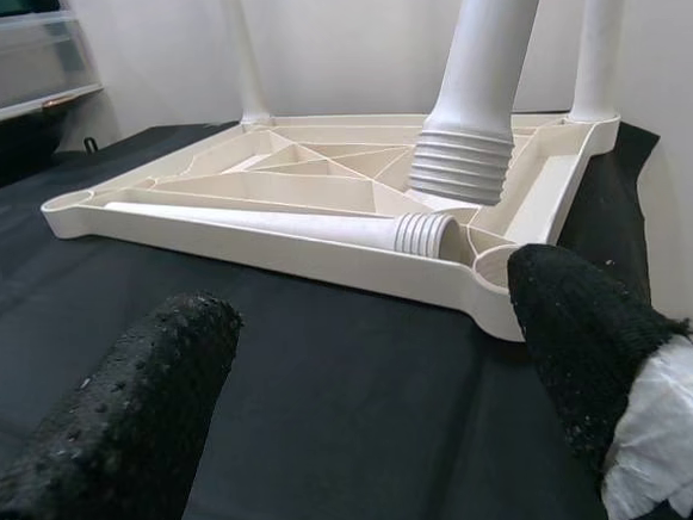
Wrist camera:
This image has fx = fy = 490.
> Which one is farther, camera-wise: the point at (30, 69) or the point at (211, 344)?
the point at (30, 69)
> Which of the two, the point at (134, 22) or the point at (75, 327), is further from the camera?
the point at (134, 22)
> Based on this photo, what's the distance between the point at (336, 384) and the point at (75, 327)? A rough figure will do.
8 inches
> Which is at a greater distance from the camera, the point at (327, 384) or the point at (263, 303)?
the point at (263, 303)
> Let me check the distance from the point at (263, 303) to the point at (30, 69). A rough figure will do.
32 inches
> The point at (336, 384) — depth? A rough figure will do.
10 inches
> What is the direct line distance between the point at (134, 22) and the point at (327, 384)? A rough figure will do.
34 inches
